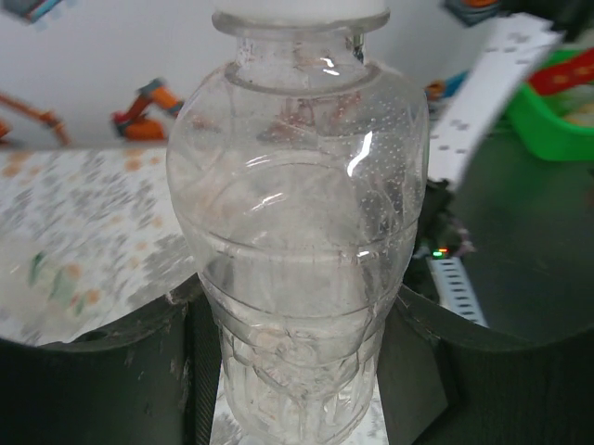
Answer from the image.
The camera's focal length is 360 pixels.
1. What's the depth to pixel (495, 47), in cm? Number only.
37.0
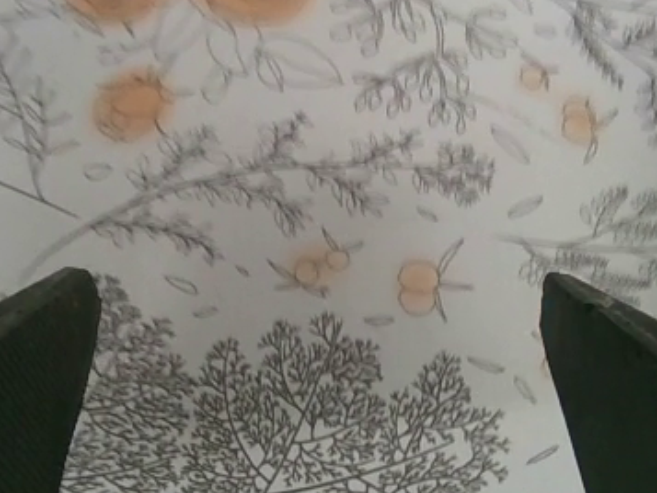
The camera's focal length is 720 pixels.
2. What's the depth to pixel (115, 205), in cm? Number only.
19.4
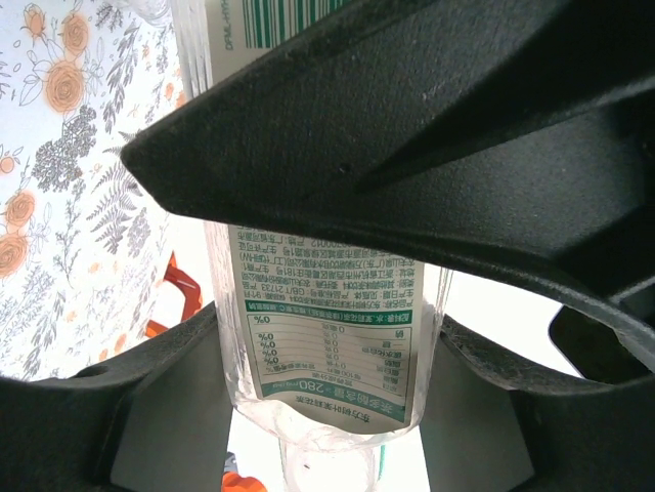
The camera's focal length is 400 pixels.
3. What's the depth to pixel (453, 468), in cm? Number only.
8.4
